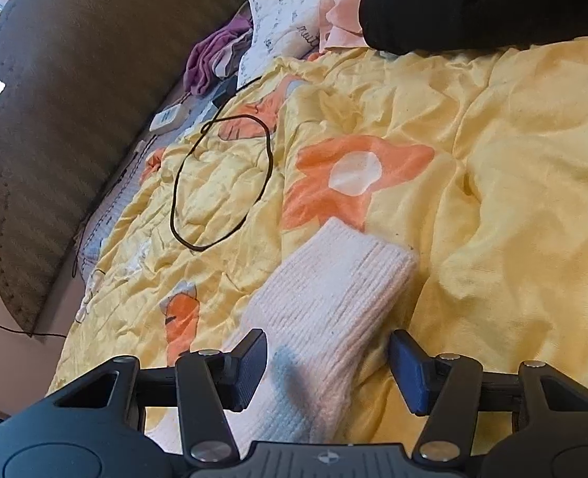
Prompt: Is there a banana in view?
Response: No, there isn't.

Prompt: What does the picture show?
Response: A pale, fuzzy cloth lies on a rumpled yellow cover with orange flowers, with black gripper parts along the bottom edge and a thin dark cord loop nearby.

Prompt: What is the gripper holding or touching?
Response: The gripper seems to be touching or closing around the pale cloth between its fingers.

Prompt: How far away does the surface at (104, 119) sit from the point where this was shot?
Response: about 117.8 centimetres

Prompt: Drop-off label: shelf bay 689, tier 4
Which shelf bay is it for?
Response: It is for shelf bay 689.

Prompt: Checking: how far is the bedspread located at (566, 209) from my camera right now?
Response: about 10.6 centimetres

